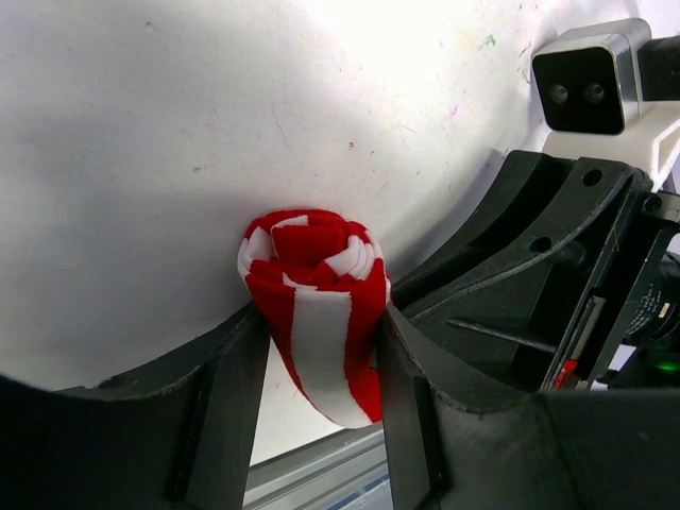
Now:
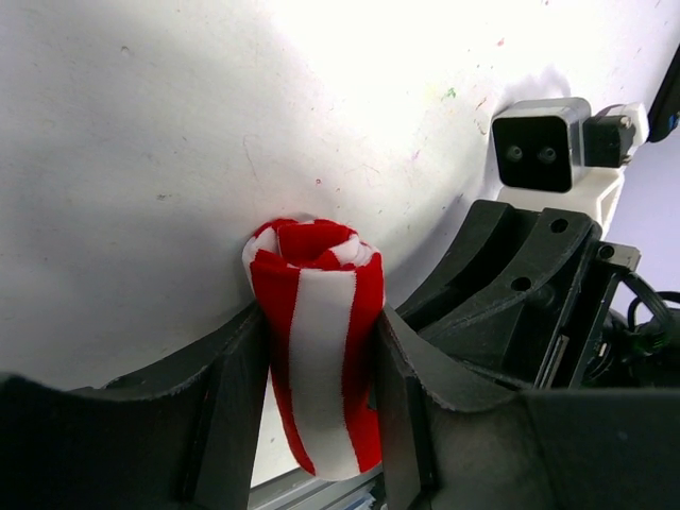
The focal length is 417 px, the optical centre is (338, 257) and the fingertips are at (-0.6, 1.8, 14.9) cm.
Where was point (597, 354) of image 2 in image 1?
[656, 315]
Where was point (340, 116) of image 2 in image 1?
[370, 75]
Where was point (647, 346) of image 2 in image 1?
out of view
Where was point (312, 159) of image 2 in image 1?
[344, 123]
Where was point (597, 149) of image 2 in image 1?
[657, 80]
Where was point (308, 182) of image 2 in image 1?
[341, 146]
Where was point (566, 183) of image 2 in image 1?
[618, 124]
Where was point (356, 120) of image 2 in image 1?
[387, 78]
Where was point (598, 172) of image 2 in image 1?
[664, 106]
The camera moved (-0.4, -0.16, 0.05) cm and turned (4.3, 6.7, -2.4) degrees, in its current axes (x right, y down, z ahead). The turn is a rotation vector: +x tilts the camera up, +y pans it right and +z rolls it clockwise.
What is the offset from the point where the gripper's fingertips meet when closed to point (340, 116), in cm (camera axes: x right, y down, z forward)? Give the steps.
Match in image 1: (370, 75)
Lens distortion: small
With the camera's turn undone = (370, 75) rotated by (-4.3, -6.7, 2.4) degrees = (328, 112)
Disparity in x = 328 − 340 = -12 px
Pixels from centre = 328 − 338 = -10 px
Depth = (focal length × move right − pixels from centre × move ahead) / disparity = (417 × (-0.4) − (-10) × 0.05) / (-12) = (-166.8 − (-0.5)) / (-12) = -166.3 / (-12) = 13.9 cm
Right of the camera = (x − centre x) × depth / focal length = (340 − 338) × 13.9 / 417 = 0.1 cm
Down from the camera = (y − centre y) × depth / focal length = (116 − 257) × 13.9 / 417 = -4.7 cm
From the fingertips = (right, down, depth) − fingertips = (0.1, -4.7, 13.9) − (-0.6, 1.8, 14.9) = (0.7, -6.5, -1.0) cm
Is that point where the fingertips would close? no
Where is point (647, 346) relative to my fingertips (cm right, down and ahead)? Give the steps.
Match in image 1: out of view, so can't triangulate
Depth ≈ 21.4 cm
Right of the camera ≈ 16.1 cm
Down from the camera ≈ 4.6 cm
From the fingertips = (right, down, depth) − fingertips = (16.1, 4.6, 21.4) − (-0.6, 1.8, 14.9) = (16.7, 2.8, 6.5) cm
Is that point where the fingertips would close? no
